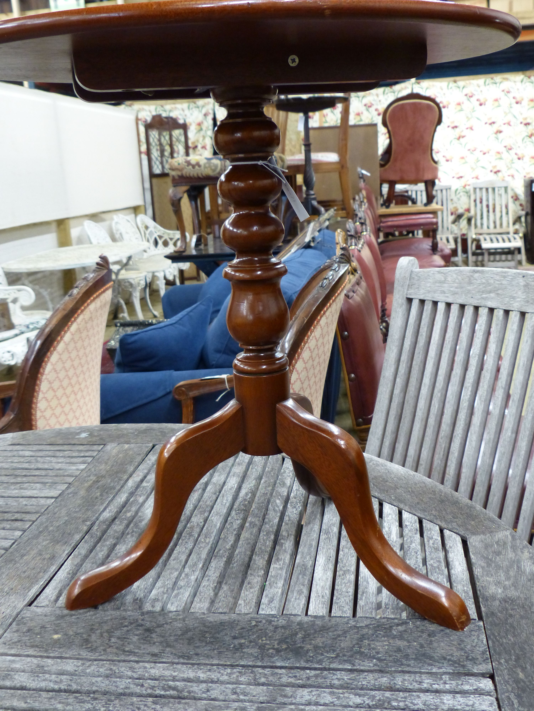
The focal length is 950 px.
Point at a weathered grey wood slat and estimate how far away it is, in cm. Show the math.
Location: (498, 408)
Endpoints: (478, 505), (518, 313)
Size in the image = sqrt((518 - 478)**2 + (505 - 313)**2) = 196 px
Physical size ~ 30.5 cm
Depth = focal length * physical size / size in the image = 950 * 30.5 / 196 = 147.8 cm
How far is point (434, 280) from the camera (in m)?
1.587
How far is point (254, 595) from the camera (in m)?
1.205
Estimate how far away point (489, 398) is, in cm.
148.6
